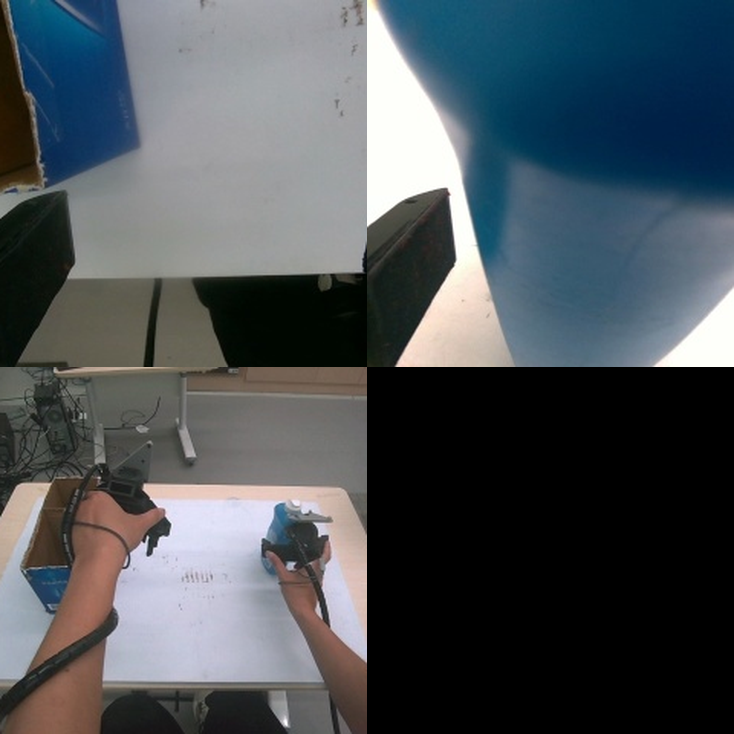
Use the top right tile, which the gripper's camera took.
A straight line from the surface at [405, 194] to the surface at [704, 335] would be 17.6cm long.
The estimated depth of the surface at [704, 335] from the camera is 15.3cm.
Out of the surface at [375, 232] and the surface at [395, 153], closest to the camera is the surface at [375, 232].
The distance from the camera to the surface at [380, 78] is 26.2cm.
